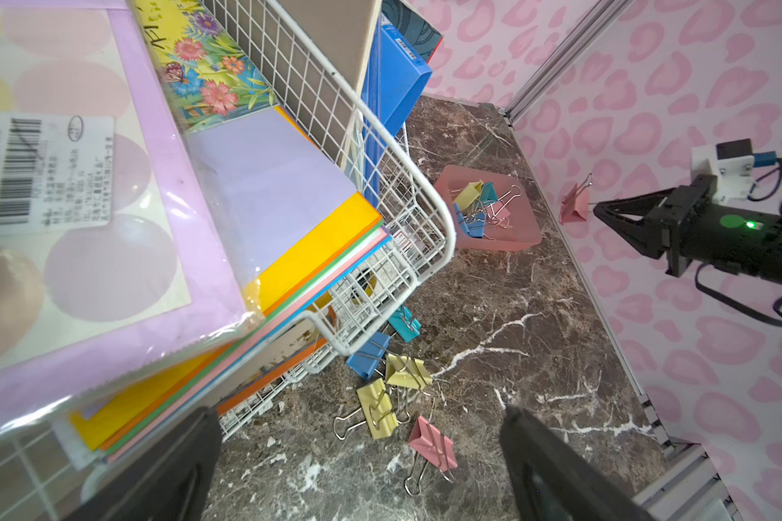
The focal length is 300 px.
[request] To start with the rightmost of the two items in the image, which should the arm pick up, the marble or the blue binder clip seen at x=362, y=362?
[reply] the marble
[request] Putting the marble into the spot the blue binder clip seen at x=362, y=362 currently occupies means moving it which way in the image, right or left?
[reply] left
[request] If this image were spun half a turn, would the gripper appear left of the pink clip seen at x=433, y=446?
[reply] no
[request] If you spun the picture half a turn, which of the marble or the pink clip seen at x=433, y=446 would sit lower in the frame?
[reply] the marble
